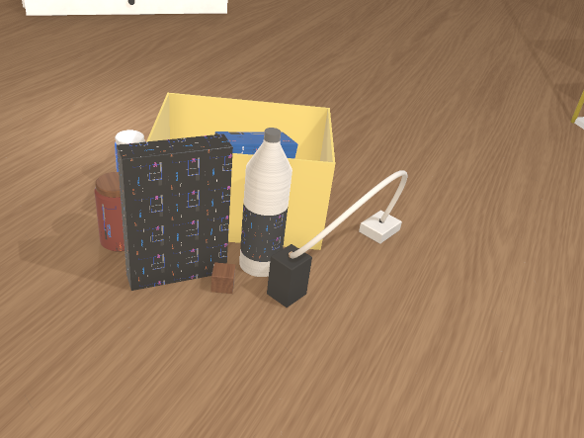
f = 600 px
Measured from the camera, the bottle at (265, 205) is 45 in away.
The difference in camera distance, the spot at pixel (442, 199) minus the block at (222, 278), is 16 in.
Of the spot at pixel (334, 208) and the box at (175, 208), nearest the camera position is the box at (175, 208).
